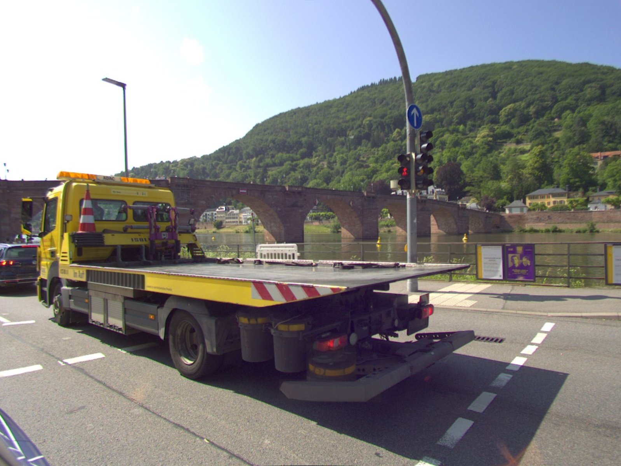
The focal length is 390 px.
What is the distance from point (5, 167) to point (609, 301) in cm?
6949

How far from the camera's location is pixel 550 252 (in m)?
9.22

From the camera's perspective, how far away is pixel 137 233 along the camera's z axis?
689 centimetres

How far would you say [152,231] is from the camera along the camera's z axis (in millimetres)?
7162

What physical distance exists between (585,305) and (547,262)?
2.56m

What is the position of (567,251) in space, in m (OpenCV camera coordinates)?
(6.03, 0.43, 9.07)

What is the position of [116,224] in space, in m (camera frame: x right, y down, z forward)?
(-3.48, -0.15, 6.94)

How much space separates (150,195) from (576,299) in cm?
843

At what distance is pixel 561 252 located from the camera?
30.1 ft

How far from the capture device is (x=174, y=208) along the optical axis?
788 cm

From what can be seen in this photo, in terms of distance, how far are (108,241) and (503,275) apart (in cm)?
893

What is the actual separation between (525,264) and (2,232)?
65799mm

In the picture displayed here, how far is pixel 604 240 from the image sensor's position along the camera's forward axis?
8.64 meters

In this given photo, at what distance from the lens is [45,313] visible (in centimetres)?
805

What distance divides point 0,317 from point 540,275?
11807 mm

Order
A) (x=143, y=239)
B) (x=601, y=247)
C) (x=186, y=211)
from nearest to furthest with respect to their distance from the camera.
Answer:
(x=143, y=239) < (x=186, y=211) < (x=601, y=247)

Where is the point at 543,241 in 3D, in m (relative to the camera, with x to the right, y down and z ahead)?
(5.61, 0.19, 9.30)

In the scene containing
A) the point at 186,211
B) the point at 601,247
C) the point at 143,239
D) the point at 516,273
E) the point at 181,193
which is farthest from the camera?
the point at 516,273

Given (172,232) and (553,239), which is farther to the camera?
(553,239)

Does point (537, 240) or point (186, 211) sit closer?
point (186, 211)

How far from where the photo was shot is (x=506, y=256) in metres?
9.73

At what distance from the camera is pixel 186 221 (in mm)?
7433

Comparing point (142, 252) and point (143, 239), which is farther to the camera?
point (142, 252)
